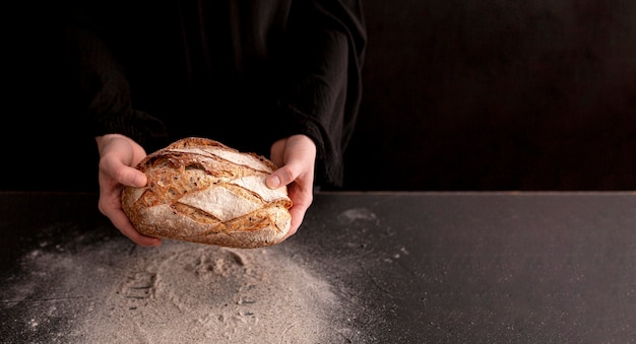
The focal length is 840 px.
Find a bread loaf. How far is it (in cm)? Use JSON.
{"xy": [207, 196], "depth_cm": 110.6}
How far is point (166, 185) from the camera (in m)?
1.110
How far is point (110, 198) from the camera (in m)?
1.169
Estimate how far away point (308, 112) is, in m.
1.275
